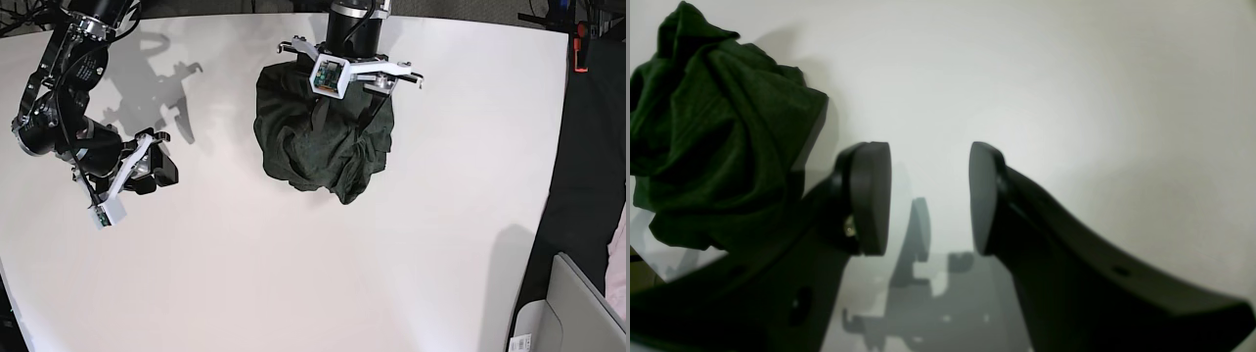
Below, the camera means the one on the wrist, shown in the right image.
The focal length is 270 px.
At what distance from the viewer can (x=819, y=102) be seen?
0.207 meters

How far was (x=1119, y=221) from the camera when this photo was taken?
0.173 metres

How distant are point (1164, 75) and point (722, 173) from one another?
287 mm

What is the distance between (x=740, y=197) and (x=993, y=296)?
18.0cm

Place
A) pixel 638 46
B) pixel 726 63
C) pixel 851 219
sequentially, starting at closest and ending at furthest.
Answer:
pixel 851 219, pixel 726 63, pixel 638 46

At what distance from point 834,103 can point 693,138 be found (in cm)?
9.5

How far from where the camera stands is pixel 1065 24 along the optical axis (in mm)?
190

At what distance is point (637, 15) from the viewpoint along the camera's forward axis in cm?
28.1

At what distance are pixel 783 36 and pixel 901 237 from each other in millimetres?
207

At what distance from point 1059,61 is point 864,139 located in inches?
6.10

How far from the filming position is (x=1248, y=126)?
0.163 metres

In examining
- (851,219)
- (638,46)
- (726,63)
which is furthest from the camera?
(638,46)

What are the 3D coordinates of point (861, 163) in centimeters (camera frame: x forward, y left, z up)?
(8.6, 2.6, 0.4)

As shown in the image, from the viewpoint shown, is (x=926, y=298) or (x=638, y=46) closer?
(x=926, y=298)

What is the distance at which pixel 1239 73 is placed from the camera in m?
0.166

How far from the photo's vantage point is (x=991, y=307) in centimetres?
18.4

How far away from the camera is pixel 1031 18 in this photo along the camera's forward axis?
0.640 ft

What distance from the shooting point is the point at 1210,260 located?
161 mm

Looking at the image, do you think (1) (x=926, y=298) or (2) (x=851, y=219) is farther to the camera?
(1) (x=926, y=298)

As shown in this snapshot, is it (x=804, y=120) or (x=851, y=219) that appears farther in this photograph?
(x=804, y=120)

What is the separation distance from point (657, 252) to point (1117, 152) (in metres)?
0.398

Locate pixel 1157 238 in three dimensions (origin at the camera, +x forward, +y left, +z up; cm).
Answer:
(16.8, -13.5, -3.9)

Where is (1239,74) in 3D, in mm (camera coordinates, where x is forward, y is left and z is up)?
(166, -188, 64)
